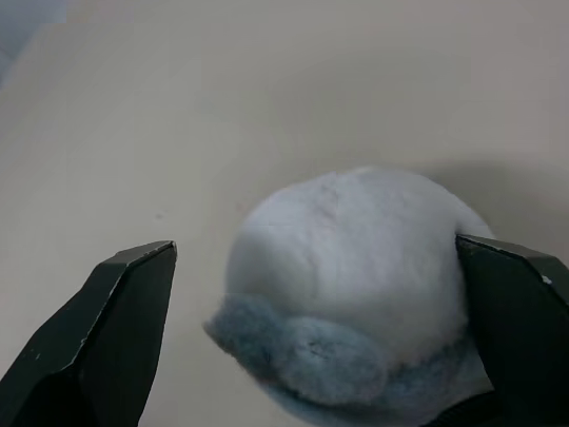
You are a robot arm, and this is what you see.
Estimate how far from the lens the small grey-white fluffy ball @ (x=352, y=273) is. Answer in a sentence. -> That's 8.4 cm.
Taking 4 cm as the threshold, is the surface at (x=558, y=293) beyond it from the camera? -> yes
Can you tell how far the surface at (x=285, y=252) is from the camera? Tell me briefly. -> Maybe 9.0 cm.
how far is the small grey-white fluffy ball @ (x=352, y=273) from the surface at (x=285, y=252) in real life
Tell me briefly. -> Approximately 1.5 cm.
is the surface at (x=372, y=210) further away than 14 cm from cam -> no
